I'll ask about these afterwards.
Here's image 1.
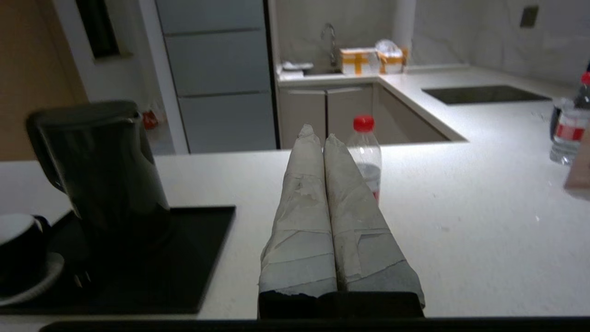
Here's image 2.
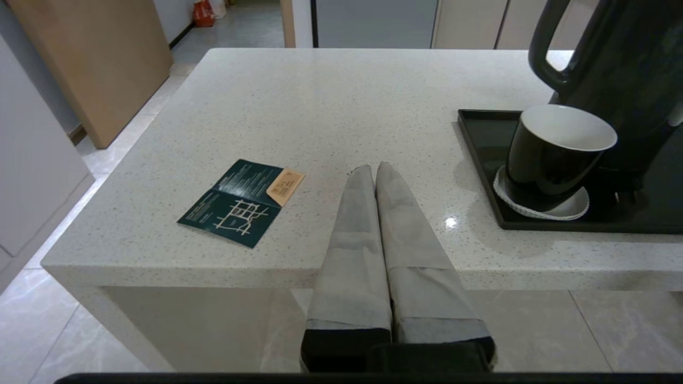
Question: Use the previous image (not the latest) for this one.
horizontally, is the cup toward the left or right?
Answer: left

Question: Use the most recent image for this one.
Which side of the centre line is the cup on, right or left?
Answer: right

